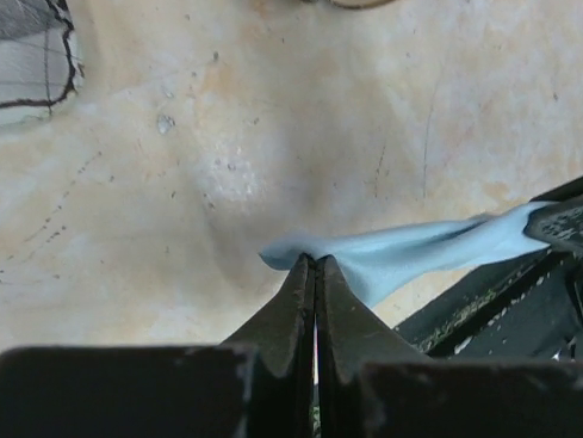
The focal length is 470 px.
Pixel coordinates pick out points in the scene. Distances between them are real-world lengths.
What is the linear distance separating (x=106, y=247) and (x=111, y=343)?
0.044 m

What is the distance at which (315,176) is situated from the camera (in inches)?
10.45

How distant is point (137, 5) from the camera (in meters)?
0.218

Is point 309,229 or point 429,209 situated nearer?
point 309,229

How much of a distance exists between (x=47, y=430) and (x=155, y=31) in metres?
0.222

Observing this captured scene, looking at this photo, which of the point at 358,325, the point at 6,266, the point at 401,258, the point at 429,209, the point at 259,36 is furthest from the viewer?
the point at 429,209

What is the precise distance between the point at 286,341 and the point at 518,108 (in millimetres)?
334

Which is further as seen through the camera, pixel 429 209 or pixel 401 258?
pixel 429 209

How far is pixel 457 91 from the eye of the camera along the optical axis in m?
0.316

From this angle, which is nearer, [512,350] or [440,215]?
[440,215]

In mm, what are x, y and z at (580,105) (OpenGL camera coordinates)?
(249, 98, -384)

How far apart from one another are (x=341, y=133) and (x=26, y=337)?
187mm

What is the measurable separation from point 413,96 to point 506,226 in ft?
0.469

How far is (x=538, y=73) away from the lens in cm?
35.6

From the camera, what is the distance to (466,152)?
12.64 inches

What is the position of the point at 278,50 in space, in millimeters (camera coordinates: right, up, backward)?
(-7, 92, -252)

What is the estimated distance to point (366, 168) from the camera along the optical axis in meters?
0.281

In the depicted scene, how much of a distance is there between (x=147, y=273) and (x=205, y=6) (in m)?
0.135

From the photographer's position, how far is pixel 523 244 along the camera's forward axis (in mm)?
192

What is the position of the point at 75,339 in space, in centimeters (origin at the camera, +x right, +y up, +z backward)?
(-9.7, -5.4, -21.4)

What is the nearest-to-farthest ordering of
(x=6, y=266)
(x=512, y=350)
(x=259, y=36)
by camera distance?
(x=6, y=266), (x=259, y=36), (x=512, y=350)

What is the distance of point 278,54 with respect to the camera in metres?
0.252

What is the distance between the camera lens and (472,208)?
1.067 ft
